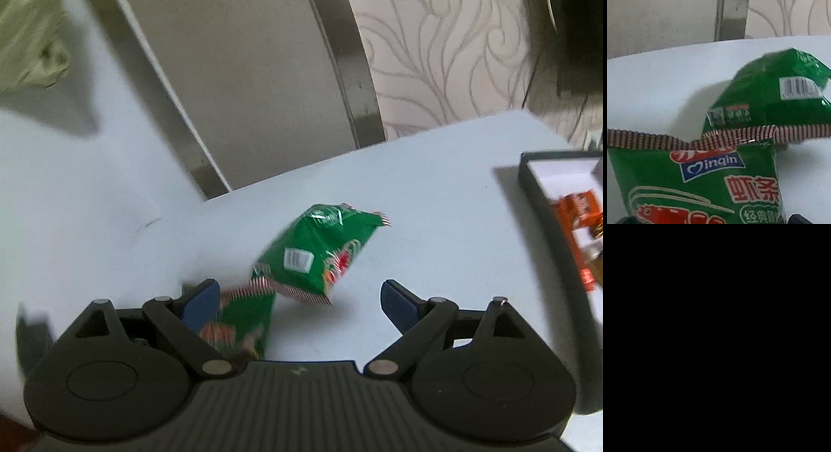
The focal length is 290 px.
Operator: depth of the spot at (662, 3)
[metres] Number only.
Robot: 0.432
Operator: Determine whether the spot at (762, 121) or the prawn-cracker bag at (702, 211) is closer to the camera.
Robot: prawn-cracker bag at (702, 211)
Operator: From where this photo was taken, how far away is the spot at (772, 40)? [metres] Number only.
Robot: 0.465
Operator: What's the camera's distance to the spot at (647, 124)? [metres] Number only.
Robot: 0.251
Operator: How do the spot at (830, 159) and the spot at (654, 2) compare, which is closer to the camera?
Robot: spot at (830, 159)
Operator: Camera-to-spot at (809, 78) range? [metres] Number only.
Robot: 0.211
Operator: What distance is there between the spot at (830, 159) and the prawn-cracker bag at (702, 211)? [metres] Number only.
Robot: 0.165
